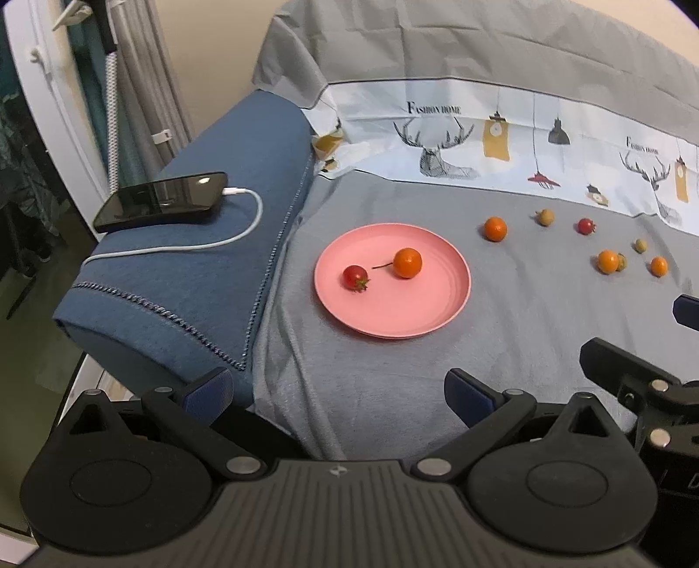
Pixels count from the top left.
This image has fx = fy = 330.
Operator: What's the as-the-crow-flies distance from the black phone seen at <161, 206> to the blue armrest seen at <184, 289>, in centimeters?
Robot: The blue armrest seen at <184, 289> lies at a distance from the black phone seen at <161, 206> of about 10.9 cm.
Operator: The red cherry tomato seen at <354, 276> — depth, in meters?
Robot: The camera sees the red cherry tomato seen at <354, 276> at a depth of 0.410 m.
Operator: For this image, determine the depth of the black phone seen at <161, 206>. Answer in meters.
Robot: From the lens, the black phone seen at <161, 206> is about 0.301 m away.
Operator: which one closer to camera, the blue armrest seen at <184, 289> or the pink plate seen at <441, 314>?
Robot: Weighing the blue armrest seen at <184, 289> against the pink plate seen at <441, 314> for camera distance, the nearer is the blue armrest.
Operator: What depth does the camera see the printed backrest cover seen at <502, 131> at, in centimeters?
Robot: Measured from the camera, the printed backrest cover seen at <502, 131> is 61.5 cm away.
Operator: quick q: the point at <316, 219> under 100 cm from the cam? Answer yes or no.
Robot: yes
